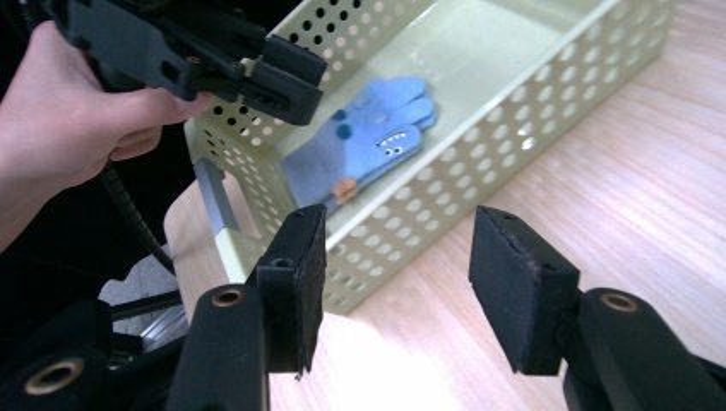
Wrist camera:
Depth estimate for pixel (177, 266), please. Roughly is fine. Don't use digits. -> thirty-seven centimetres
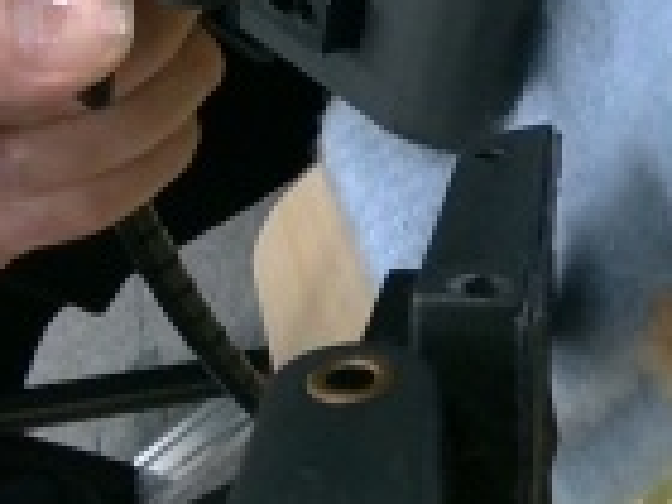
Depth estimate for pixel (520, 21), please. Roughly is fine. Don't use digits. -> twelve centimetres
